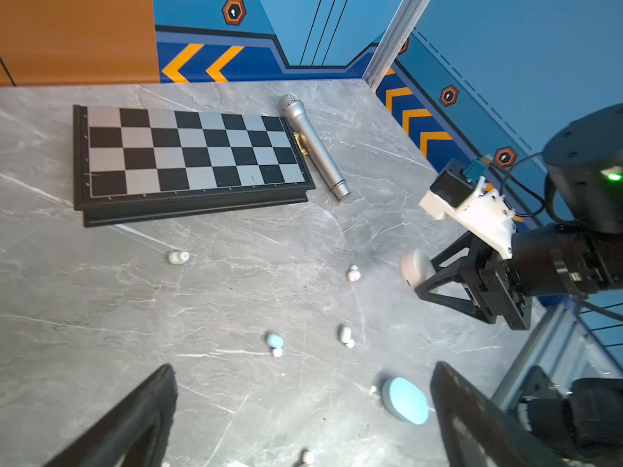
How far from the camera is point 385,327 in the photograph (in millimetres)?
413

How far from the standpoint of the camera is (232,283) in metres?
0.35

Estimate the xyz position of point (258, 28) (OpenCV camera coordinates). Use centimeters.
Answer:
(-10.6, -38.3, 51.2)

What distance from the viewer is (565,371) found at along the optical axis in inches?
20.43

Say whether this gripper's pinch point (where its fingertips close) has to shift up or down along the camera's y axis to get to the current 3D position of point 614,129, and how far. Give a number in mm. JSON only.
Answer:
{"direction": "up", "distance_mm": 111}

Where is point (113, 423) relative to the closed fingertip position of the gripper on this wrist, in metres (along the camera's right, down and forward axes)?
(-0.047, -0.004, -0.029)

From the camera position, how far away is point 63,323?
26.7cm

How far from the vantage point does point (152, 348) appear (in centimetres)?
28.7

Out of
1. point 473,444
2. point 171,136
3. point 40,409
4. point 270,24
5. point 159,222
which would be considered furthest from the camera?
point 270,24

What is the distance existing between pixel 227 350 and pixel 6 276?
0.24 m

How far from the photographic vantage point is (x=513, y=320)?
0.24 m

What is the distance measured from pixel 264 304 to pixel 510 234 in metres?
0.29

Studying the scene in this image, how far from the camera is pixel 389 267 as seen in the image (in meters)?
0.47

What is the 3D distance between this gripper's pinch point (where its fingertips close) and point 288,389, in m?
0.26

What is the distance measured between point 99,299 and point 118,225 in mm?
90

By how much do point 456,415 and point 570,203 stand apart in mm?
197

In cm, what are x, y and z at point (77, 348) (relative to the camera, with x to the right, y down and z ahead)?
(-24.0, 11.0, 26.3)

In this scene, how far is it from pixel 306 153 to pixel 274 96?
0.557 feet

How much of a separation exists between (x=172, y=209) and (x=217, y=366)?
19.9 cm

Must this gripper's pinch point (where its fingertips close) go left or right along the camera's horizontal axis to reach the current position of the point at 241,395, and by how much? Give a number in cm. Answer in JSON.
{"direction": "left", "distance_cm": 7.7}

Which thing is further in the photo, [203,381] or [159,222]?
[159,222]

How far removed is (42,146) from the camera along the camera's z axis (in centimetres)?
33.7

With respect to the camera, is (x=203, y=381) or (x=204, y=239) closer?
(x=203, y=381)

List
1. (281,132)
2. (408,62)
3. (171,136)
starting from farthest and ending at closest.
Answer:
1. (408,62)
2. (281,132)
3. (171,136)

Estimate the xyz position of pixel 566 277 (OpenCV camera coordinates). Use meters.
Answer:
(0.208, 0.033, 0.221)

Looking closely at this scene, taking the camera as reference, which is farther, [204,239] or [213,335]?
[204,239]

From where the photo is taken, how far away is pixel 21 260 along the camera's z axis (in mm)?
276
